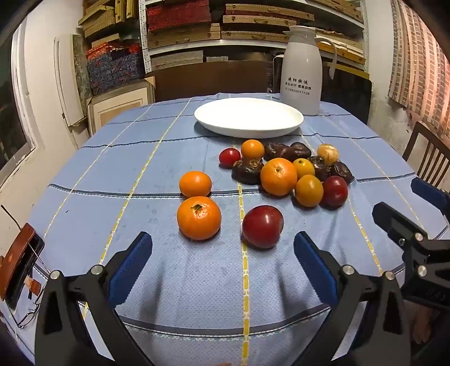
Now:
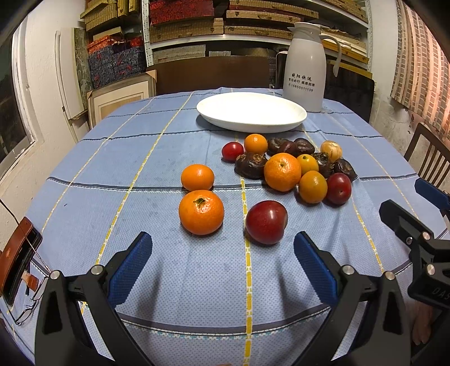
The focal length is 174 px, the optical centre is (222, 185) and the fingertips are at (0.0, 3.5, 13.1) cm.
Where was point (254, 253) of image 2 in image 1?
[251, 257]
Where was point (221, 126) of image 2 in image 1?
[218, 132]
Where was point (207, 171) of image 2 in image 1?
[205, 177]
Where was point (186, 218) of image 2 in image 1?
[184, 224]
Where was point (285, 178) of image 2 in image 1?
[281, 182]
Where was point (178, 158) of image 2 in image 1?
[177, 164]
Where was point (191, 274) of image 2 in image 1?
[190, 278]
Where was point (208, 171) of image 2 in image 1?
[205, 178]
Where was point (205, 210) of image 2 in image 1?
[202, 215]
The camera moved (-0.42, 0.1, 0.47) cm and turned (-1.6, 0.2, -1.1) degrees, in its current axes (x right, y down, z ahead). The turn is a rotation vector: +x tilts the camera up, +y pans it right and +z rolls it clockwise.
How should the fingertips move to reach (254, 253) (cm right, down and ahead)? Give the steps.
Match in image 1: (251, 257)
Lens distortion: small
Without the rotation = (251, 257) rotated by (1.6, -0.2, 1.1) degrees = (249, 252)
Shift in x = 249 - 254 = -5 px, too small to triangulate
Depth ≈ 15.2 cm
Right of the camera ≈ 3.0 cm
Down from the camera ≈ 6.4 cm
From the fingertips = (right, down, depth) - fingertips = (3.0, 6.4, 15.2) - (0.0, 3.5, 13.1) = (3.0, 2.9, 2.1) cm
Would closing now pinch that exact spot? no
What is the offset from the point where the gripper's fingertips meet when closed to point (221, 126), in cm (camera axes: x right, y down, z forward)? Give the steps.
Match in image 1: (218, 132)
Lens distortion: small
Without the rotation = (218, 132) rotated by (1.6, -0.2, 1.1) degrees = (218, 127)
Shift in x = 218 - 221 = -3 px, too small to triangulate
Depth ≈ 31.4 cm
Right of the camera ≈ -0.2 cm
Down from the camera ≈ -11.2 cm
From the fingertips = (right, down, depth) - fingertips = (-0.2, -11.2, 31.4) - (0.0, 3.5, 13.1) = (-0.2, -14.7, 18.3) cm
Would closing now pinch that exact spot? no
